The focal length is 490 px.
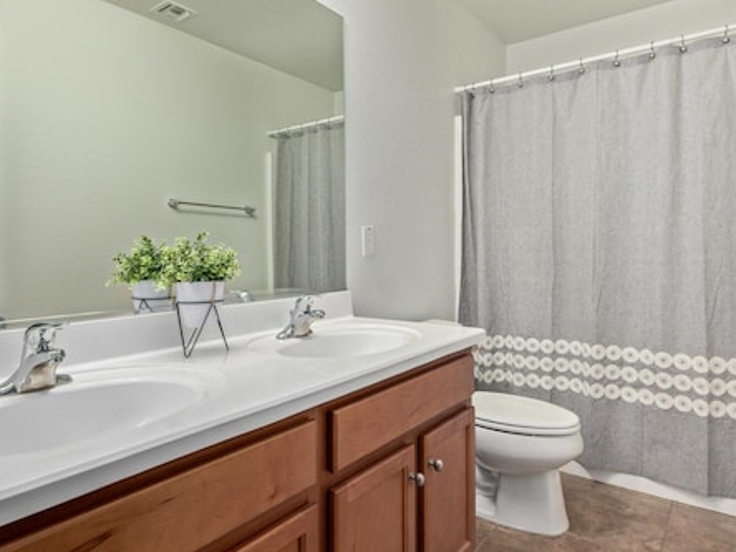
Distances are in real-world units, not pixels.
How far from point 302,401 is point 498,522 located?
57.9 inches

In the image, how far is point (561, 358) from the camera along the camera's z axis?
94.2 inches

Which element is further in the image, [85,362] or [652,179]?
[652,179]

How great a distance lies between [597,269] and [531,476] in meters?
0.96

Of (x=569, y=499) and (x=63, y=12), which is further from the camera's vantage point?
(x=569, y=499)

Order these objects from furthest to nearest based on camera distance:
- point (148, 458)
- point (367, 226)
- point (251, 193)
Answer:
point (367, 226) > point (251, 193) > point (148, 458)

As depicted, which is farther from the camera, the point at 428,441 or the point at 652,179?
the point at 652,179

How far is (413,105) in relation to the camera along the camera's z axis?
224cm

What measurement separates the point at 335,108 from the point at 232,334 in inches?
36.5

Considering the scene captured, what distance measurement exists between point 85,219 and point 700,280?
7.37 feet

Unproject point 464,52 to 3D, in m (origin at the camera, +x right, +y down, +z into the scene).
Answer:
(0.51, -1.20, 2.65)

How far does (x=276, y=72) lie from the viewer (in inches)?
63.0

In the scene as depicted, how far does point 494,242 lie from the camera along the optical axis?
2.53 meters

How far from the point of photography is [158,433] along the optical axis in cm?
65

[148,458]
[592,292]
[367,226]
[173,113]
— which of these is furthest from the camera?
[592,292]

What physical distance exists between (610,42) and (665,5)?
0.92ft

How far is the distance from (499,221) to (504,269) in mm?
241

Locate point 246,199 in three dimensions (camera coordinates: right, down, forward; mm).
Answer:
(-381, -237, 1491)

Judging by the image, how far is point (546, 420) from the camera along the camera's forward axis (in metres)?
1.87

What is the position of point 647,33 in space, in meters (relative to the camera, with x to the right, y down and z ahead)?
(1.50, -1.31, 2.76)

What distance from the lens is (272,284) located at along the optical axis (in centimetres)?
161

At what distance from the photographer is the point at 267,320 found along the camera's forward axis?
1514mm

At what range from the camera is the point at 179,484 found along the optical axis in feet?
2.24
